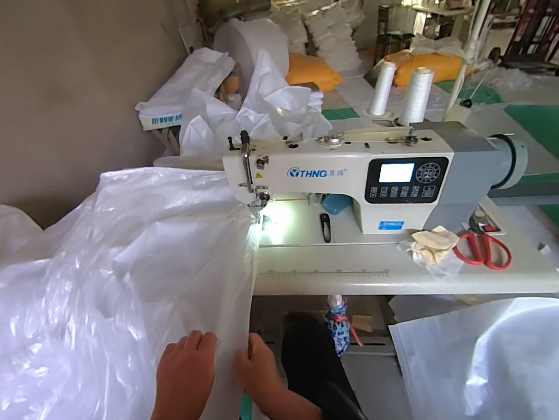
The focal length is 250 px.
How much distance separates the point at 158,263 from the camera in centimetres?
57.5

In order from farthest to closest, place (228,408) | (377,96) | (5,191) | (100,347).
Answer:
(5,191)
(377,96)
(100,347)
(228,408)

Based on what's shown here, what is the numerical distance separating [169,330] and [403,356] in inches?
26.00

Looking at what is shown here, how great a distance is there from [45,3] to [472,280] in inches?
94.75

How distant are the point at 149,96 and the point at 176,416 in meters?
2.60

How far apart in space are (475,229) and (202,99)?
6.988ft

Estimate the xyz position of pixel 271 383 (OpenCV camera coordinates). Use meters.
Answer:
(-0.013, 0.280, 0.400)

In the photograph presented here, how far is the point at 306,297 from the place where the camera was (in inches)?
45.55

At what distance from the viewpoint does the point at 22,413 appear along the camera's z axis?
586 mm

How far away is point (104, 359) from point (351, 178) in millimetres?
654

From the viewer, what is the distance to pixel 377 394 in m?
0.89

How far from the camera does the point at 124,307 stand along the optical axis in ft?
1.77

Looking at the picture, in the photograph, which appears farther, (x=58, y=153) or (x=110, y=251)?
(x=58, y=153)

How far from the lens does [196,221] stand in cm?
66.4

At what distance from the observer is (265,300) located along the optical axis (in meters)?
1.16

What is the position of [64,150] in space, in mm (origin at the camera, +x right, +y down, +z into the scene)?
(-1352, -373, 1559)

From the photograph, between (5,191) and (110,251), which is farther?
(5,191)

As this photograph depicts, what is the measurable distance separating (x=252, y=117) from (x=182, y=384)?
158.9 cm

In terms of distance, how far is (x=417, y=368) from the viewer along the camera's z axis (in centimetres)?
68.7

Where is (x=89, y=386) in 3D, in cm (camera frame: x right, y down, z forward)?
(-42.1, 39.1, 55.0)

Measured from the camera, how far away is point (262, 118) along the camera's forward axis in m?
1.57

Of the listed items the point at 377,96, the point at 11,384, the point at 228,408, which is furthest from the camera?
the point at 377,96

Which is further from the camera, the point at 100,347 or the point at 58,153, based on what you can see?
the point at 58,153
